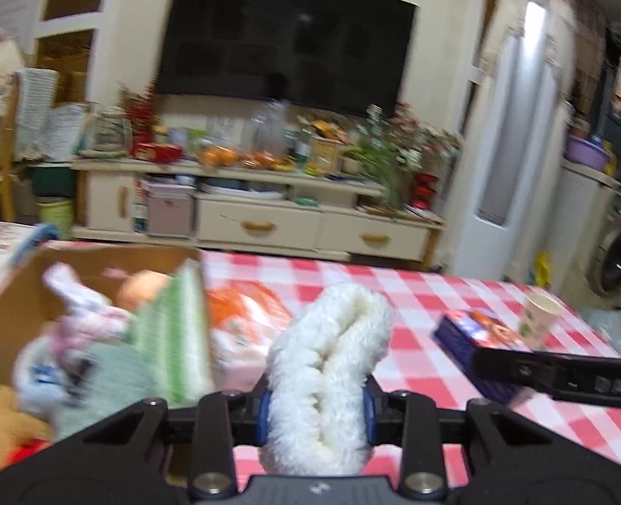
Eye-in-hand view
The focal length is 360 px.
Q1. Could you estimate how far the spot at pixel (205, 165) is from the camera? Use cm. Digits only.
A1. 134.6

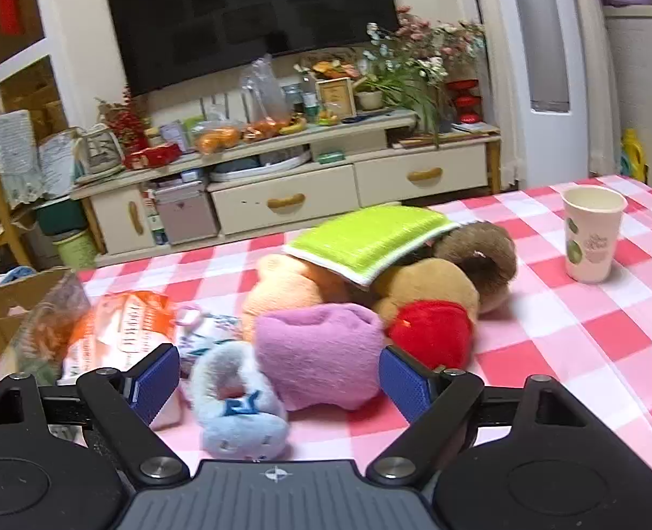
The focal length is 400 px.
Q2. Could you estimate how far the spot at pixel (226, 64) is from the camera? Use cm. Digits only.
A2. 147.1

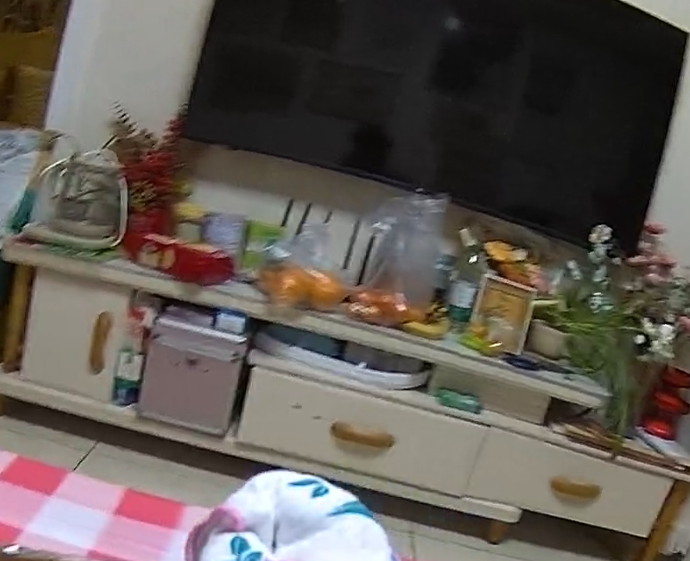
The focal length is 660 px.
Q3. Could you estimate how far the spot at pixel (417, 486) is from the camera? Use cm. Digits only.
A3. 136.9

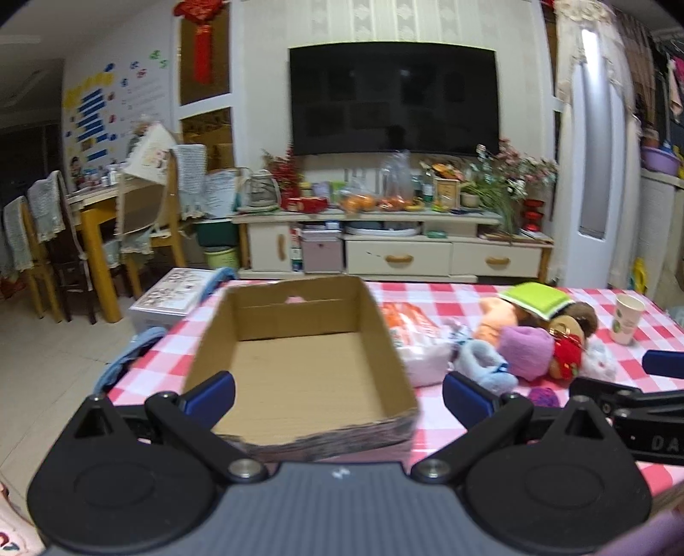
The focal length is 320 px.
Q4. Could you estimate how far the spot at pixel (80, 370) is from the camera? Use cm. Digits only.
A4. 105.3

